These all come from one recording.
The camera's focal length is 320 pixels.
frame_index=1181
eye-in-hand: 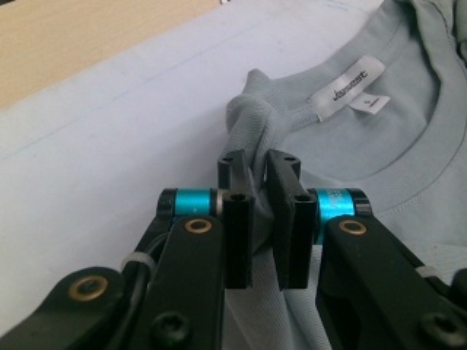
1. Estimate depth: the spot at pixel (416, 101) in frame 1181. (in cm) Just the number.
17.7
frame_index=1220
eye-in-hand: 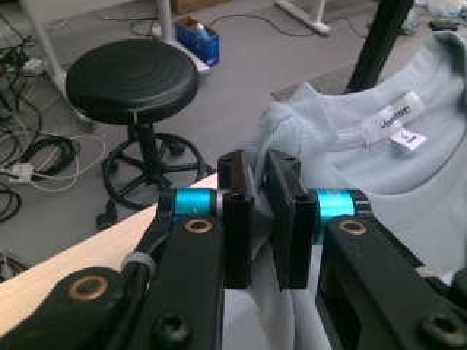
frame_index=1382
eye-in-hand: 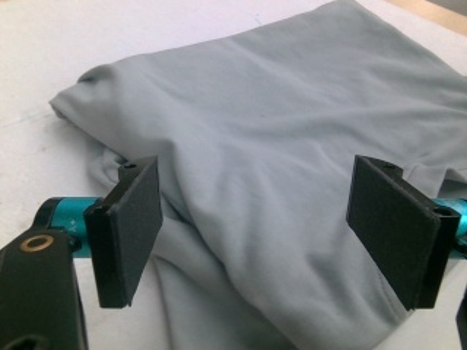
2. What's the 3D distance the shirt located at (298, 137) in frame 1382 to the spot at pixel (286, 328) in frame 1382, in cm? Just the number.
13.6
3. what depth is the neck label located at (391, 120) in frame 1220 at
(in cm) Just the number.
18.7
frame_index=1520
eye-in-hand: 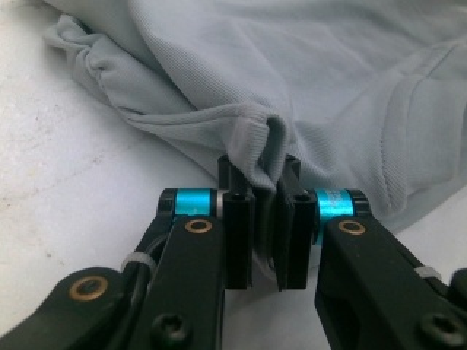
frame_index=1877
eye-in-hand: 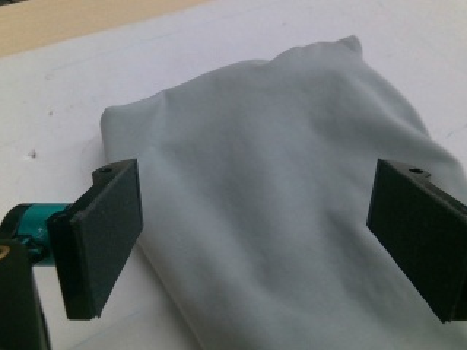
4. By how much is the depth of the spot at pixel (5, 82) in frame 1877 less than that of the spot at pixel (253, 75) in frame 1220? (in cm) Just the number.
143.7
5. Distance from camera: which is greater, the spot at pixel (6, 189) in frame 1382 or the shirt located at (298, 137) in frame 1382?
shirt located at (298, 137) in frame 1382
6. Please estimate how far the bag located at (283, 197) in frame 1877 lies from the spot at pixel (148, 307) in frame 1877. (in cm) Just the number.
9.0
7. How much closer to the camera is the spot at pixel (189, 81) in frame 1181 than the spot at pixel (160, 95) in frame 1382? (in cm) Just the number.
4.2
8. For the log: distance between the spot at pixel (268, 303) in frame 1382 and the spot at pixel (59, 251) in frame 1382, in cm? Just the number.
9.3
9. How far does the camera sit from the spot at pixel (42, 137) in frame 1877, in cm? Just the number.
19.6
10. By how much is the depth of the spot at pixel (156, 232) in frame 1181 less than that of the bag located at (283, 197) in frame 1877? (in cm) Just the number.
9.7
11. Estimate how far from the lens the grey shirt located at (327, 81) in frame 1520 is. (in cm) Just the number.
15.5
